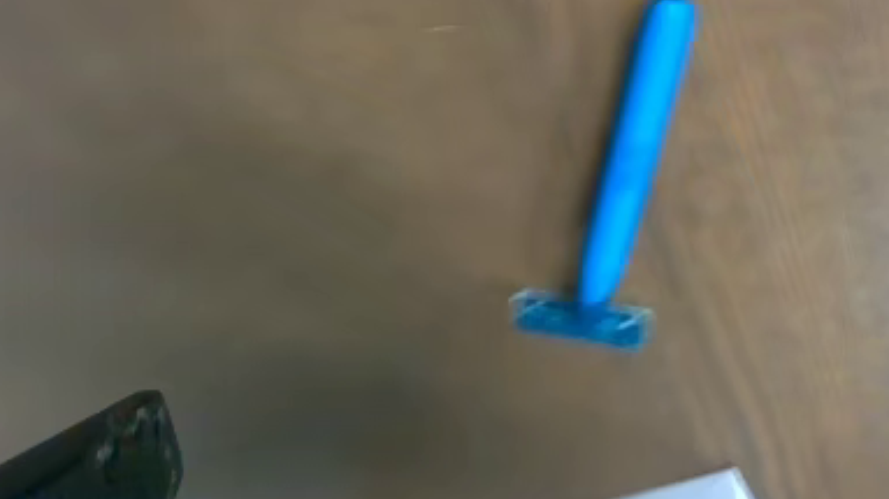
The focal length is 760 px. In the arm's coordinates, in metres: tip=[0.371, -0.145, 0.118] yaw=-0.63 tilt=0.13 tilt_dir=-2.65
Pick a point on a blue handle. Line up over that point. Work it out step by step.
Blue handle: pixel (667, 38)
Where the gripper would land: (568, 44)
Error right in the picture ~ 0.026 m
Error up in the picture ~ 0.005 m
Picture right, in the arm's axes = (cos(yaw), sin(yaw)) = (cos(-0.63), sin(-0.63)) = (0.808, -0.589)
Picture up, in the arm's axes = (-sin(yaw), cos(yaw)) = (0.589, 0.808)
Move = error right * picture right + error up * picture up = 0.026 * (0.808, -0.589) + 0.005 * (0.589, 0.808) = (0.024, -0.011) m
New position = tip + move = (0.371, -0.145) + (0.024, -0.011) = (0.395, -0.156) m
Length of the move = sqrt(0.024**2 + (-0.011)**2) = 0.026 m
Lined up already (within 0.02 m)? 0.026 >= 0.02, so no
